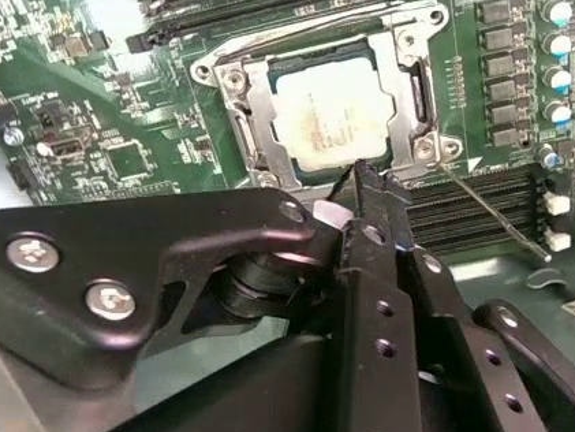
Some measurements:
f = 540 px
> which of the surface at [245, 237] and the surface at [482, 44] does the camera see from farther away
the surface at [482, 44]
> which of the surface at [477, 123] and the surface at [328, 264] does the camera see from farther away
the surface at [477, 123]
> Tell me how far into the scene the surface at [83, 183] sits, measured from the camera.
around 250 millimeters
> Quick one: depth of the surface at [139, 151]?
around 240 millimeters
> how far away is the surface at [526, 196] from the camera in this shot
around 238 millimeters
